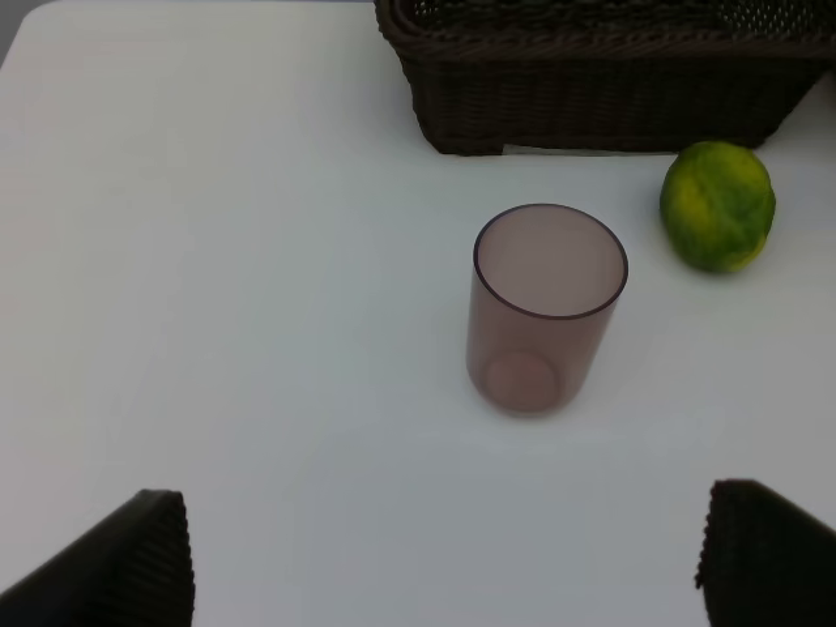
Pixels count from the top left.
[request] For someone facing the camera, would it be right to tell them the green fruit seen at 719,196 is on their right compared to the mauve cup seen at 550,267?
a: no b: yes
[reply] a: no
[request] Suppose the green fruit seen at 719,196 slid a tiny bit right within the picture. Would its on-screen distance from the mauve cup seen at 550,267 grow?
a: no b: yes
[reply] b: yes
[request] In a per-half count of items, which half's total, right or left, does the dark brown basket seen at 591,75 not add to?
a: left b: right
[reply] a: left
